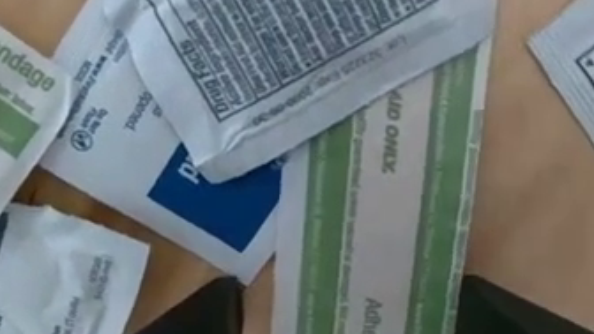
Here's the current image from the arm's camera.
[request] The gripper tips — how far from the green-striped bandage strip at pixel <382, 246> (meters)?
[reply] Approx. 0.014 m.
